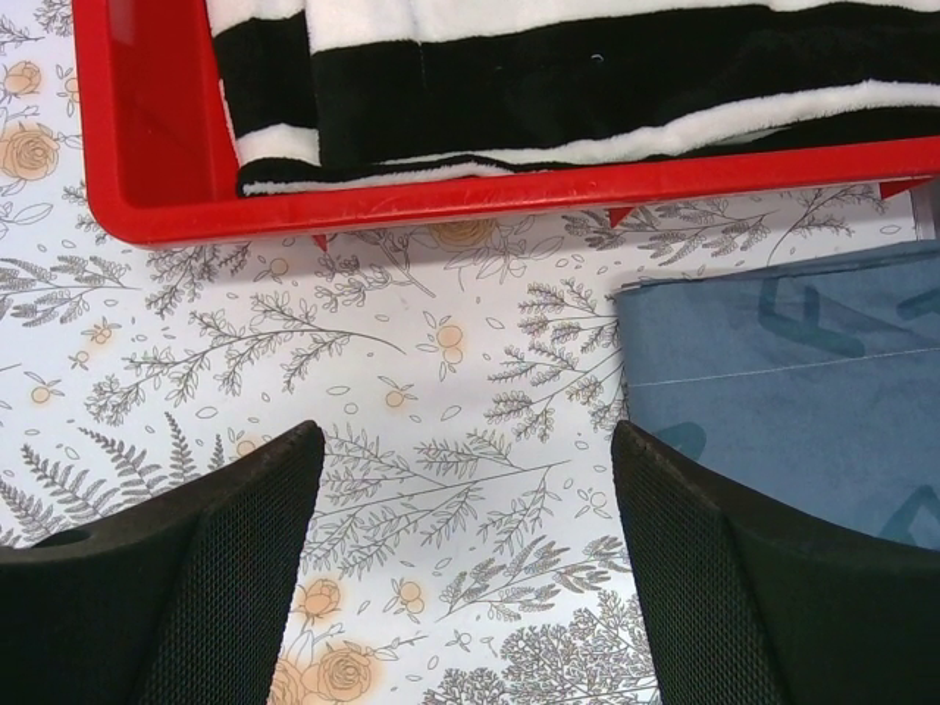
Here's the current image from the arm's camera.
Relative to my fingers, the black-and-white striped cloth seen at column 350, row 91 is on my left.
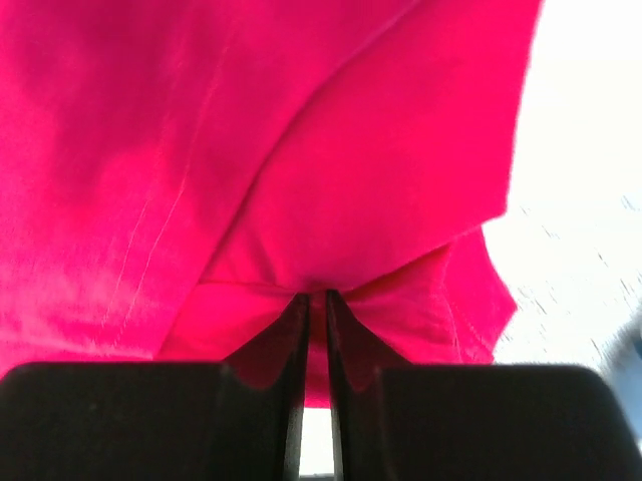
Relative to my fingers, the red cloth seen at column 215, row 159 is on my left.
